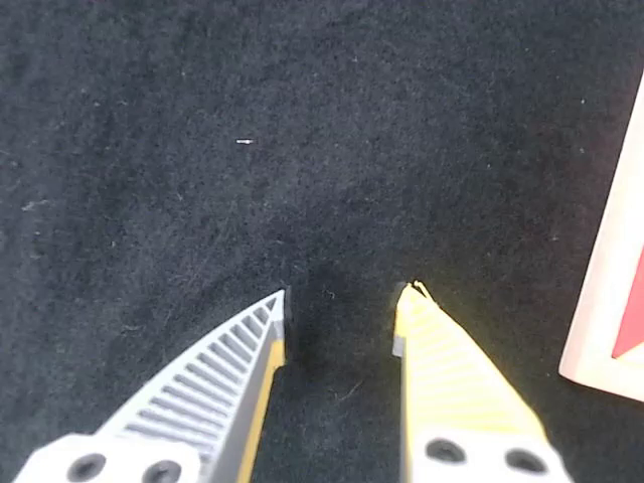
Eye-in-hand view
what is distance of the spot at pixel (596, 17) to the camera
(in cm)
14.7 cm
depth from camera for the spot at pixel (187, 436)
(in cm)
8.1 cm
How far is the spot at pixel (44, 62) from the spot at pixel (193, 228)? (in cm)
6.4 cm
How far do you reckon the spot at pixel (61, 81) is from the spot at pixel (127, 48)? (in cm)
2.1 cm
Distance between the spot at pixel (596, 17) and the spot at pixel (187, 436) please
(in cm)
16.8 cm
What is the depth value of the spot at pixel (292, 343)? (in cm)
14.0 cm
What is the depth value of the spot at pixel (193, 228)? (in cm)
13.7 cm
